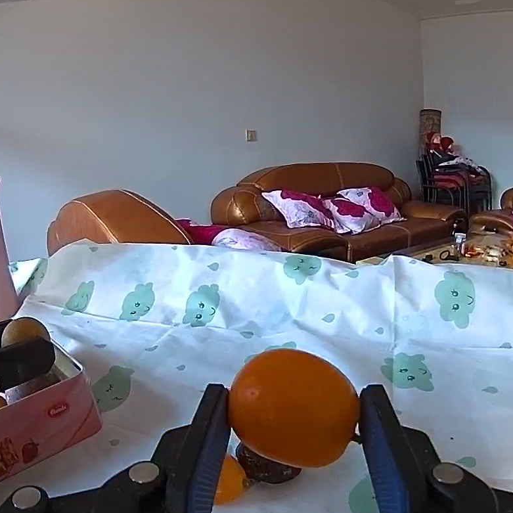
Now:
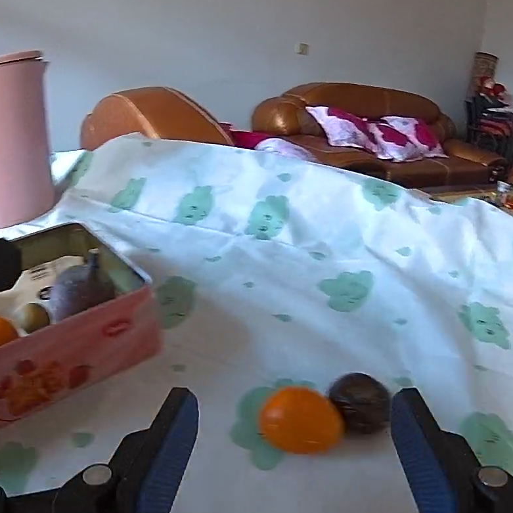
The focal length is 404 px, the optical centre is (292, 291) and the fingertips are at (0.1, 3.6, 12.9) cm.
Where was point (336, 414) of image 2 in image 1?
[240, 469]
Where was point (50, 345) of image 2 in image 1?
[2, 424]
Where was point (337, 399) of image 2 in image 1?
[243, 456]
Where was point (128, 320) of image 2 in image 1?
[66, 402]
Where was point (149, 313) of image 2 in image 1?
[85, 396]
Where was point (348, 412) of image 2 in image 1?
[251, 465]
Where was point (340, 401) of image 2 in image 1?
[245, 457]
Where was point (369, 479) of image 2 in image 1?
out of view
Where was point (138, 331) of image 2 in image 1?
[77, 412]
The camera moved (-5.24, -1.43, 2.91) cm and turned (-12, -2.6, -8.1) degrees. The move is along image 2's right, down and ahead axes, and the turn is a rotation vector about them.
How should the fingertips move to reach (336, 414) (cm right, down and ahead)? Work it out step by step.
Match in image 1: (240, 469)
Lens distortion: too large to triangulate
Depth ≈ 19.6 cm
Right of the camera ≈ 2.2 cm
Down from the camera ≈ 6.2 cm
Offset = (right, down, depth) − fingertips = (2.2, 6.2, 19.6) − (0.1, 3.6, 12.9) = (2.1, 2.6, 6.7) cm
Is that point where the fingertips would close? no
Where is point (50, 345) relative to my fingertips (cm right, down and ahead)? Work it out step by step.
Match in image 1: (2, 424)
Lens distortion: too large to triangulate
Depth ≈ 19.1 cm
Right of the camera ≈ -13.2 cm
Down from the camera ≈ 2.9 cm
Offset = (right, down, depth) − fingertips = (-13.2, 2.9, 19.1) − (0.1, 3.6, 12.9) = (-13.3, -0.7, 6.2) cm
Is that point where the fingertips would close? no
